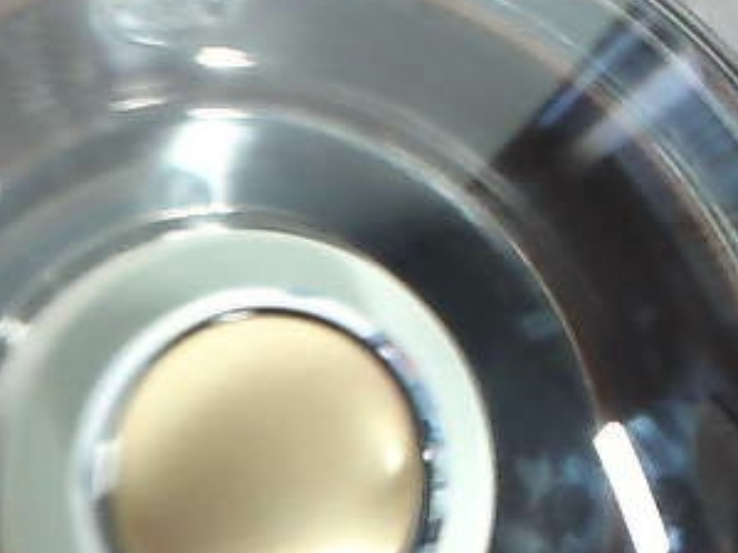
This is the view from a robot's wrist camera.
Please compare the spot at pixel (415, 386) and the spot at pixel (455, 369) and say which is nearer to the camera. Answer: The spot at pixel (415, 386)
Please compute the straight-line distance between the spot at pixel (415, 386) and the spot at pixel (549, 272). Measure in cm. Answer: 14.4 centimeters
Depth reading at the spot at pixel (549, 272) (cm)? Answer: 28.6 centimeters
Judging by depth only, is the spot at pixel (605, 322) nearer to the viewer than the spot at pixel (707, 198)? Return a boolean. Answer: False
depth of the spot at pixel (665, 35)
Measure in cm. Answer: 22.3 centimeters
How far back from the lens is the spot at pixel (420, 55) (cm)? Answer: 24.1 centimeters
